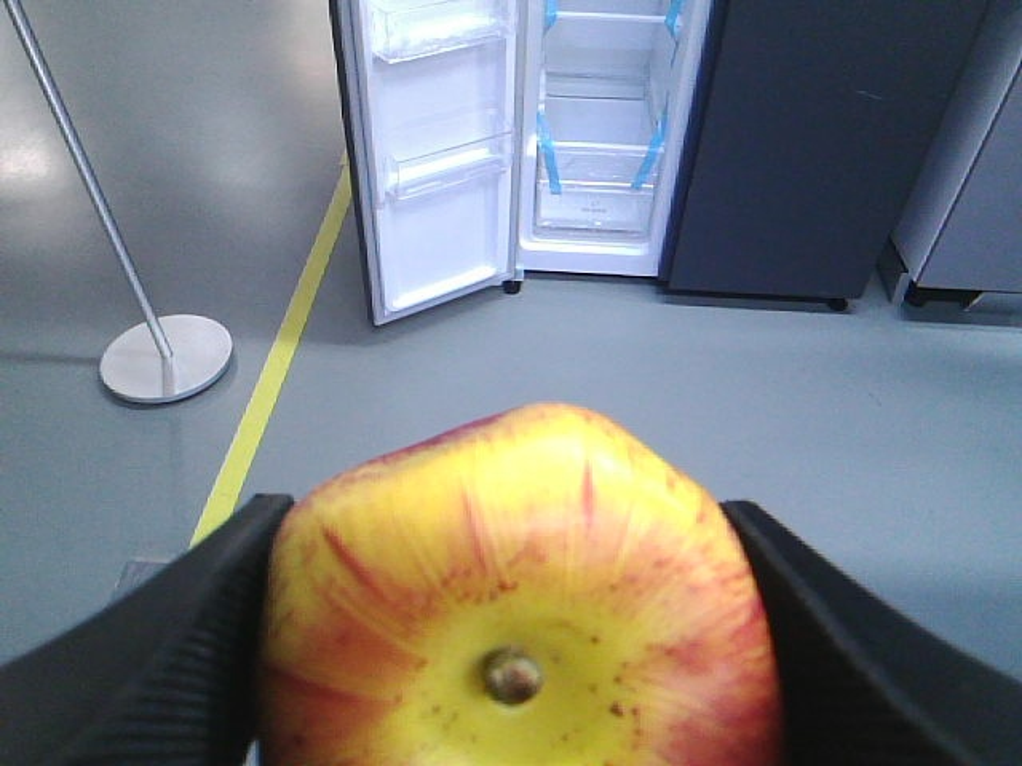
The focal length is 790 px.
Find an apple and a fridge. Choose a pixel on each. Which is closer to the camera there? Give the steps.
Apple: pixel (513, 591), depth ≈ 9.1 cm
Fridge: pixel (516, 128), depth ≈ 163.9 cm
Depths: 9.1 < 163.9
Answer: apple
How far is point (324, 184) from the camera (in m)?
2.334
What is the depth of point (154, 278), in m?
1.984
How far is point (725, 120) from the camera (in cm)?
162.7
